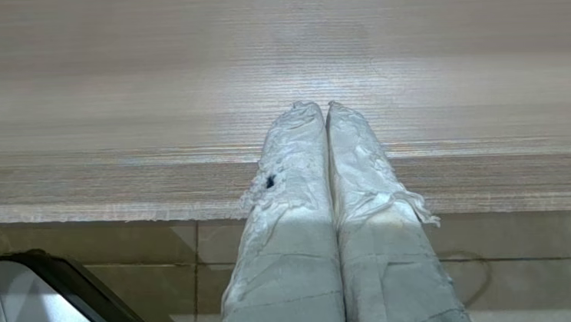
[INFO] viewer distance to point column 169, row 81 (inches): 13
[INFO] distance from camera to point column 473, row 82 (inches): 13
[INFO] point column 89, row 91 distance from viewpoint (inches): 13
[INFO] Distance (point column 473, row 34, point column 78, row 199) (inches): 11
